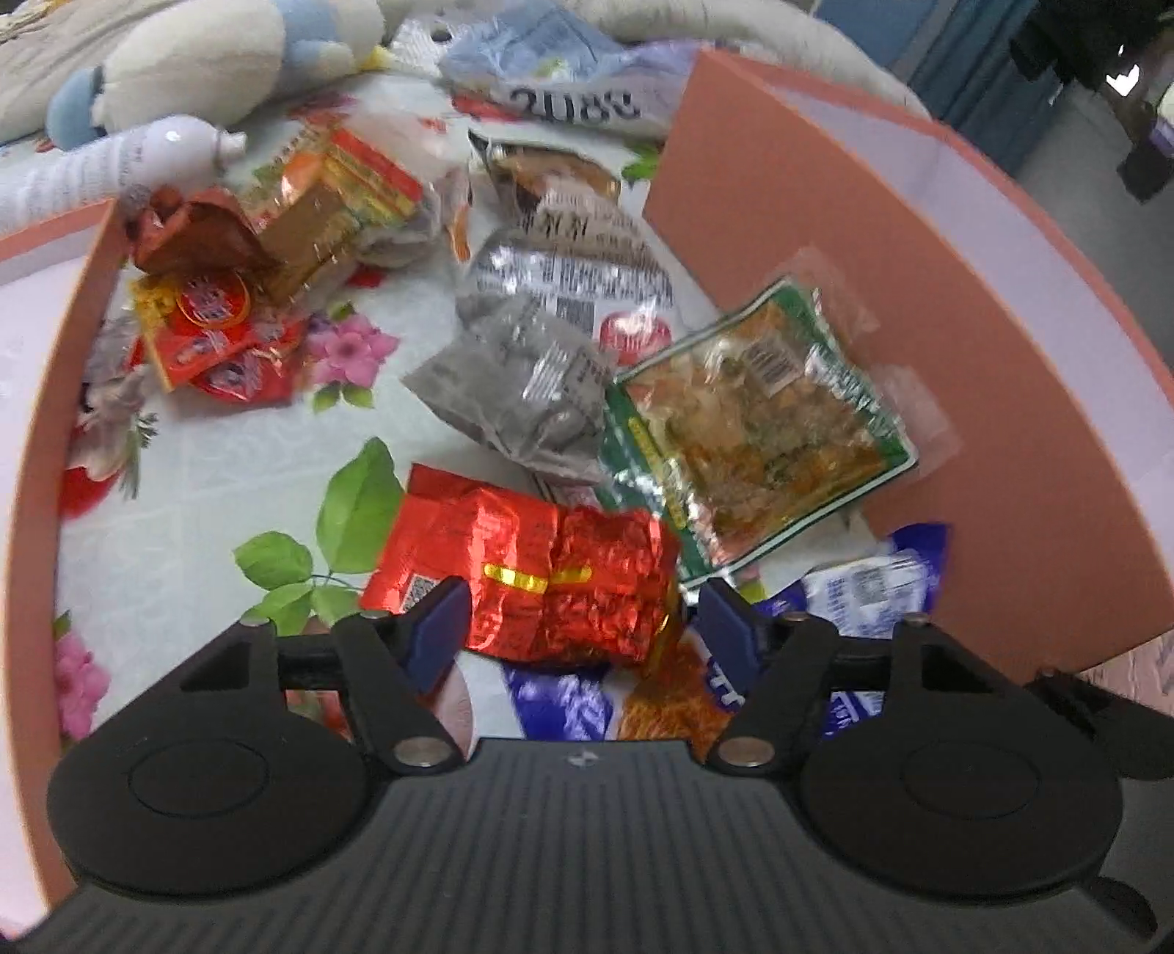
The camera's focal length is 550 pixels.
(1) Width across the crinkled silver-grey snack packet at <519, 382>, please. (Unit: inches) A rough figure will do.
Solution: 2
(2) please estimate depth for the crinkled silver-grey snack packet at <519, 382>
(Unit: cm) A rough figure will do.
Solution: 17
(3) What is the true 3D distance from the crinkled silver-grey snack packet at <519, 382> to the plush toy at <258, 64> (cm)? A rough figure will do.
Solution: 29
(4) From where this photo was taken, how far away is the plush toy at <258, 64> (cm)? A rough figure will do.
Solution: 22
